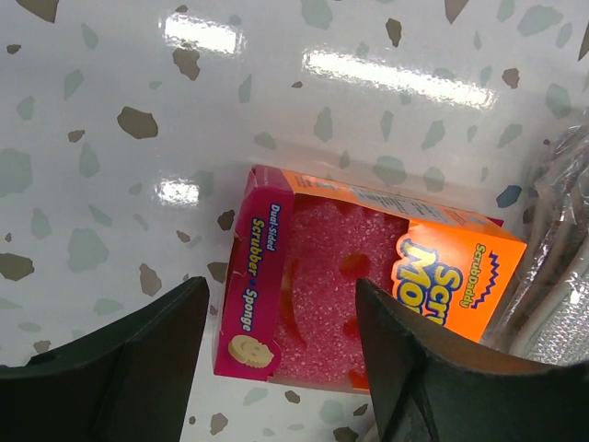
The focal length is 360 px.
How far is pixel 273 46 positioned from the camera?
168mm

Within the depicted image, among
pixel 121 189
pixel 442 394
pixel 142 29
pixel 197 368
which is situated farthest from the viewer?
pixel 197 368

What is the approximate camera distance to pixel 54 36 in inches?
6.20

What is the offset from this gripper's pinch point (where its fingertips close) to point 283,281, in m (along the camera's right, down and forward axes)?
(0.001, 0.002, 0.018)

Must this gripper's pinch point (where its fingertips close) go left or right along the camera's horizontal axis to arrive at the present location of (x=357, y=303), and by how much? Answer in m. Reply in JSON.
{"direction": "right", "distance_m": 0.031}

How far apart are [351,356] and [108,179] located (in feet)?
0.504

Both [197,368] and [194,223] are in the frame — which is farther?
[197,368]

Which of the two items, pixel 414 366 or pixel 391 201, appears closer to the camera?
pixel 414 366

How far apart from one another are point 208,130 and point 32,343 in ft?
0.548

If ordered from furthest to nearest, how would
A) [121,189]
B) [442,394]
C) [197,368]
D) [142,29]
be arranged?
1. [197,368]
2. [121,189]
3. [142,29]
4. [442,394]

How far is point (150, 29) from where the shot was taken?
16.0cm

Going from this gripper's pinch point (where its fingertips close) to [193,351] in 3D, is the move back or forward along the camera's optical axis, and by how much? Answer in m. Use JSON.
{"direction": "back", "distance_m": 0.021}

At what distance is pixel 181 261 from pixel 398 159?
0.132 metres

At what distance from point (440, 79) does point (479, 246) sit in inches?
3.37

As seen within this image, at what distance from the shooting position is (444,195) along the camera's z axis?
203 millimetres

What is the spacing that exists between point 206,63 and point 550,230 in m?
0.194

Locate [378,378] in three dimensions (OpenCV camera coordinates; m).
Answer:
(0.024, 0.047, 0.109)

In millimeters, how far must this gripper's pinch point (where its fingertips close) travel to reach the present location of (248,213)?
33

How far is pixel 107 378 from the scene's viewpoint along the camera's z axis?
69mm

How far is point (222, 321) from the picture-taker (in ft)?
0.563

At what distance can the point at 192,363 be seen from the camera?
4.96 inches

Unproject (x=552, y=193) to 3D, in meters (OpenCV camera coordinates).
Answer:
(0.131, -0.016, 0.185)

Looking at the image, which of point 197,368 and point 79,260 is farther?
point 197,368

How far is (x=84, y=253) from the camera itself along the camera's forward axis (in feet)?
0.637

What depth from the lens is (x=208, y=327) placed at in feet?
0.718

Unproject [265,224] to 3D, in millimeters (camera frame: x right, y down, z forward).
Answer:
(-15, 0, 156)

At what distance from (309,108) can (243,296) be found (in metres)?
0.097
